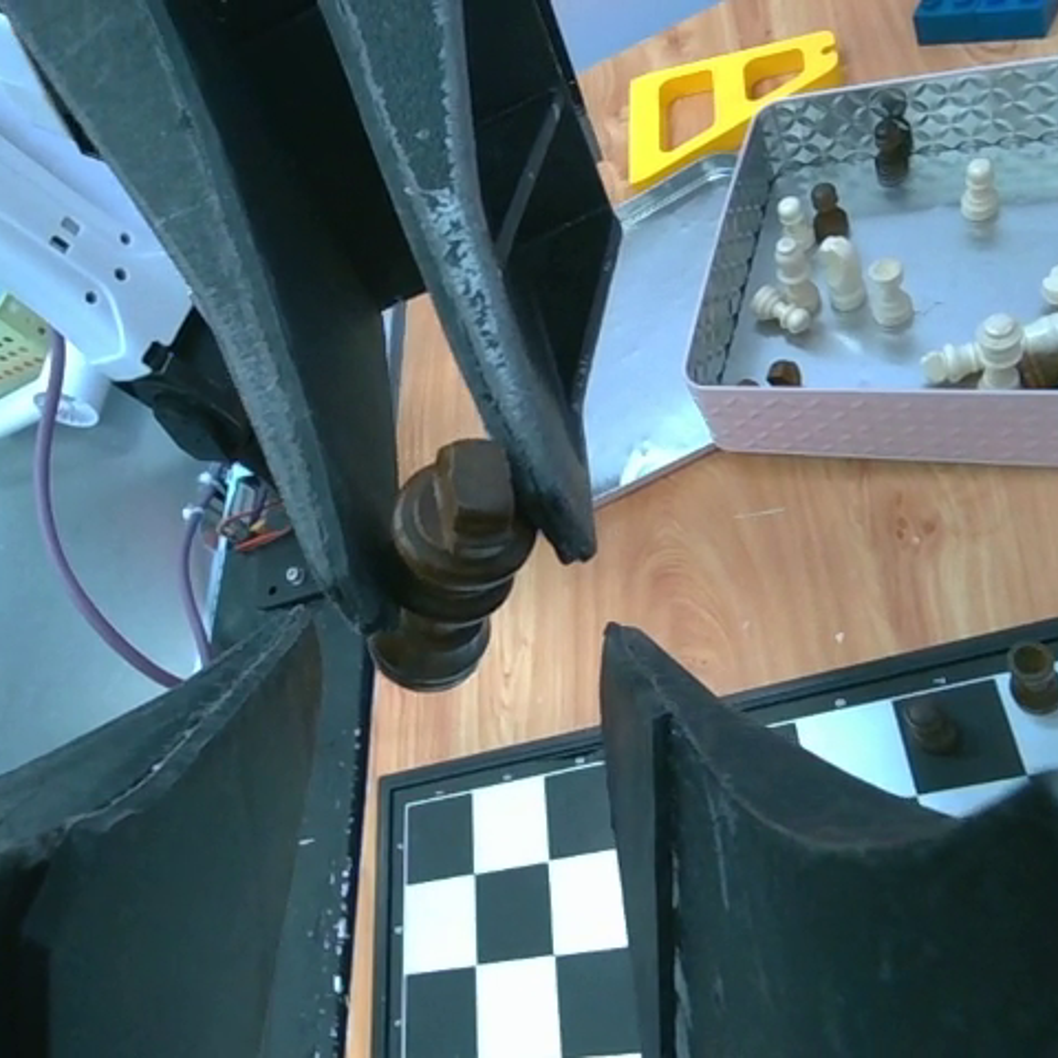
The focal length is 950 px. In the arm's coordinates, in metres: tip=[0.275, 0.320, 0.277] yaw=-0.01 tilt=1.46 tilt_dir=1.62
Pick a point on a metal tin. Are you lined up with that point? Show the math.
Metal tin: at (1052, 115)
Going straight down, the gripper lands at: (457, 637)
Error right in the image ≈ 0.170 m
Error up in the image ≈ 0.319 m
Image right, in the arm's axes = (cos(yaw), sin(yaw)) = (cos(-0.01), sin(-0.01)) = (1.000, -0.010)
Image up, in the arm's axes = (-sin(yaw), cos(yaw)) = (0.010, 1.000)
Move = error right · image right + error up · image up = 0.170 · (1.000, -0.010) + 0.319 · (0.010, 1.000) = (0.173, 0.317) m
Goal = tip + move = (0.275, 0.320) + (0.173, 0.317) = (0.448, 0.637) m
Distance to move = √(0.173² + 0.317²) = 0.361 m
Lined up (within 0.02 m)? 0.361 ≥ 0.02, so no
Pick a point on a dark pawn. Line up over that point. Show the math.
Dark pawn: at (891, 131)
Going straight down, the gripper lands at: (457, 637)
Error right in the image ≈ 0.106 m
Error up in the image ≈ 0.335 m
Image right, in the arm's axes = (cos(yaw), sin(yaw)) = (cos(-0.01), sin(-0.01)) = (1.000, -0.010)
Image up, in the arm's axes = (-sin(yaw), cos(yaw)) = (0.010, 1.000)
Move = error right · image right + error up · image up = 0.106 · (1.000, -0.010) + 0.335 · (0.010, 1.000) = (0.109, 0.334) m
Goal = tip + move = (0.275, 0.320) + (0.109, 0.334) = (0.384, 0.654) m
Distance to move = √(0.109² + 0.334²) = 0.351 m
Lined up already (within 0.02 m)? 0.351 ≥ 0.02, so no
